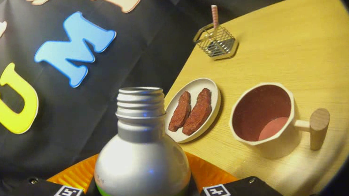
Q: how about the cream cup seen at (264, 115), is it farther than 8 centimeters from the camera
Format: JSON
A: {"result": true}
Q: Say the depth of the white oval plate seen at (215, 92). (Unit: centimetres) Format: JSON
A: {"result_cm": 38.6}
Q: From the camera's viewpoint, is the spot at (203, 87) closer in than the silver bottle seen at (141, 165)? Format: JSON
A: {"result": false}
